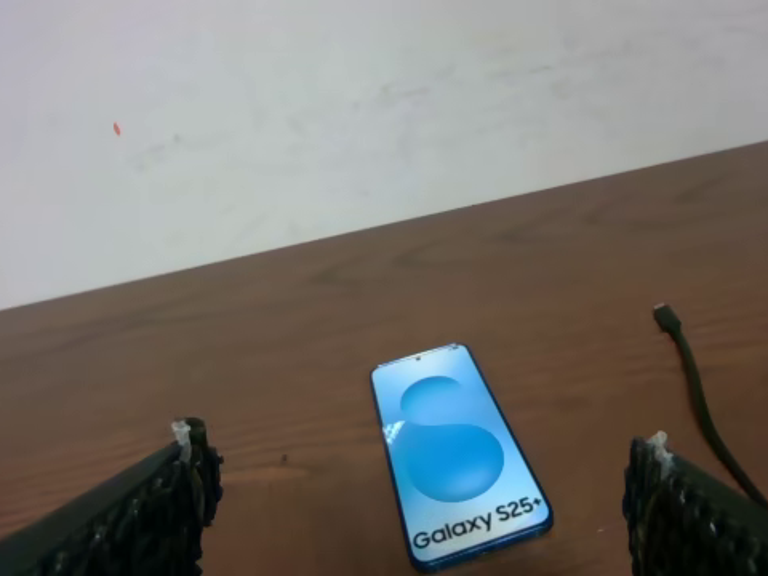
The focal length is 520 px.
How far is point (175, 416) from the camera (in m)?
0.383
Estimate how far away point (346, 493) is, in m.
0.300
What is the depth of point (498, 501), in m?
0.268
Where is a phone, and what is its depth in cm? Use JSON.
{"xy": [472, 501], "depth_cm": 27.0}
